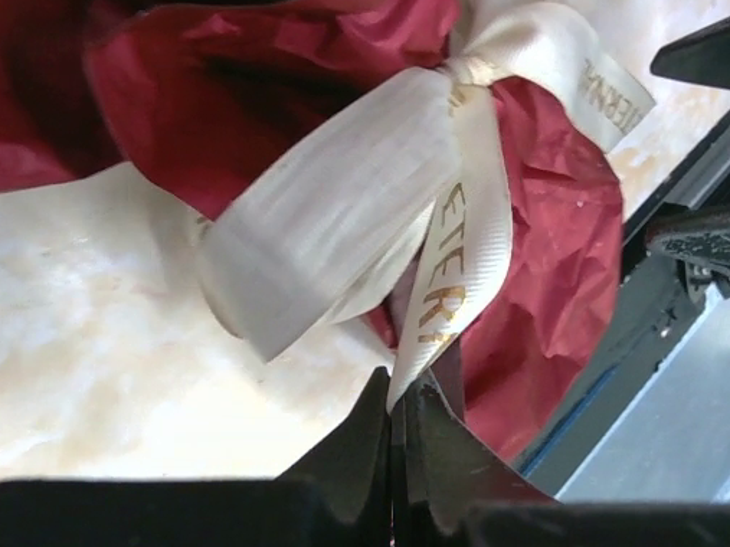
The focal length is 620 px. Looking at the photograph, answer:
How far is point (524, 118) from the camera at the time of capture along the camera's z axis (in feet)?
0.60

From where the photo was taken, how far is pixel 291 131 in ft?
0.43

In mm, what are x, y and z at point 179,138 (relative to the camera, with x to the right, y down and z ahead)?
(-34, -24, 117)

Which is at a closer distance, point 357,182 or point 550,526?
point 550,526

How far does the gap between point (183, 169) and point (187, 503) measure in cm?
9.2

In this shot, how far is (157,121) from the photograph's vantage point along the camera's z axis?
115mm

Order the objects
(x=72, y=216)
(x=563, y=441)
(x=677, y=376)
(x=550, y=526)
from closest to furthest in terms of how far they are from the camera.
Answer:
(x=550, y=526) < (x=72, y=216) < (x=563, y=441) < (x=677, y=376)

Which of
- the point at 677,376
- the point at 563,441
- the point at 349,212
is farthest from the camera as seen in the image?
the point at 677,376

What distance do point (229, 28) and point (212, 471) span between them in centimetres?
18.3

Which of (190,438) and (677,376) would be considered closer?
(190,438)

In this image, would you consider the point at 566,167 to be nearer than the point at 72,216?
No

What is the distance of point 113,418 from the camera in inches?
8.47

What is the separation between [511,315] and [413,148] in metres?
0.12

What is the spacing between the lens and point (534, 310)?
0.23m

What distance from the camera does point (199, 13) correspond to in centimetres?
11.8

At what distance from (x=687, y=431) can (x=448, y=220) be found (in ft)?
1.82

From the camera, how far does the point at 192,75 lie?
0.12 m

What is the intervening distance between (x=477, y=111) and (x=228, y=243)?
0.203ft

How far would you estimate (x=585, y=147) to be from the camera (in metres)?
0.21

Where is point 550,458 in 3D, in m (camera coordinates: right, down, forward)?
(0.126, 0.125, 0.409)

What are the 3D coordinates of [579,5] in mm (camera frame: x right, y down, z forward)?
(99, -124, 285)

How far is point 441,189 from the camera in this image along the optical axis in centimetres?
12.2

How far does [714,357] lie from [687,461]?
12.8 centimetres
